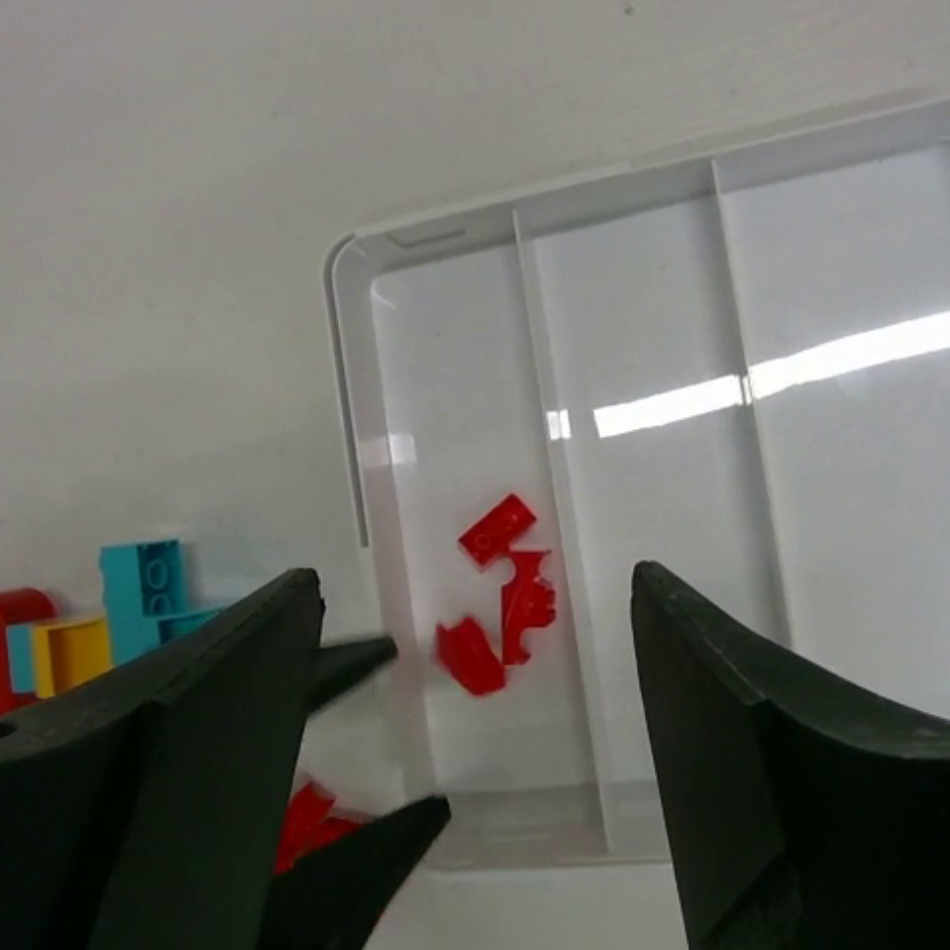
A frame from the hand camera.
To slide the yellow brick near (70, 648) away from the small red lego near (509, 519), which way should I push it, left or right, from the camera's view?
left
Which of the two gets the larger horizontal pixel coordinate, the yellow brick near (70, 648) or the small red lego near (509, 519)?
the small red lego
